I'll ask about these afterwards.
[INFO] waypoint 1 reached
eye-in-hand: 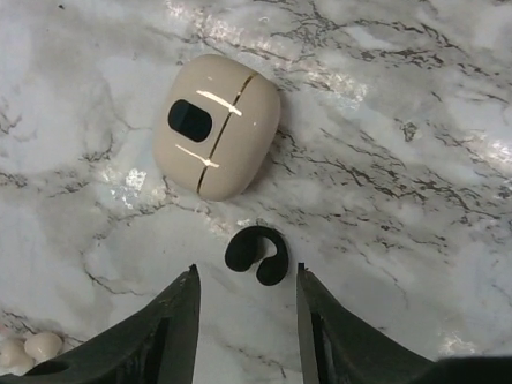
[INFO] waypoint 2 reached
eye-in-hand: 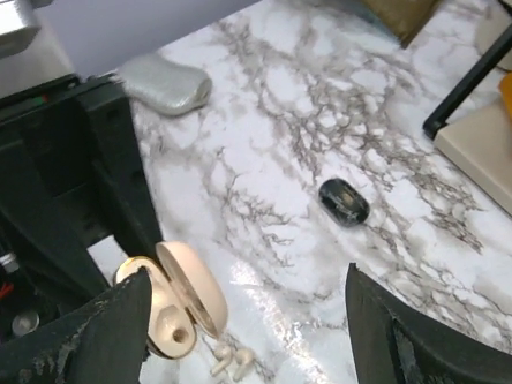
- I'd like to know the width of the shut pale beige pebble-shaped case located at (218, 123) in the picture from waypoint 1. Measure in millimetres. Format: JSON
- {"result_mm": 43}
